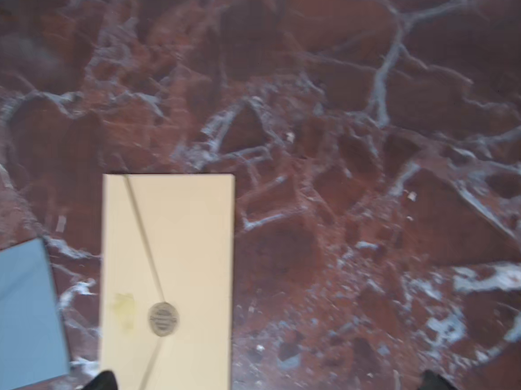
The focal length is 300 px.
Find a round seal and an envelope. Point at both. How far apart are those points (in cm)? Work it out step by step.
Round seal: pixel (161, 314), depth ≈ 24.8 cm
Envelope: pixel (173, 370), depth ≈ 24.4 cm
Offset across the image ≈ 4.2 cm
Depth offset = 24.8 − 24.4 = 0.4 cm
Distance = √(offset across the image² + depth offset²) = √(4.2² + 0.4²) = 4.2 cm
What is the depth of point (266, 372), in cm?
23.5
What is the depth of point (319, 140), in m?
0.240
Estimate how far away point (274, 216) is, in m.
0.241
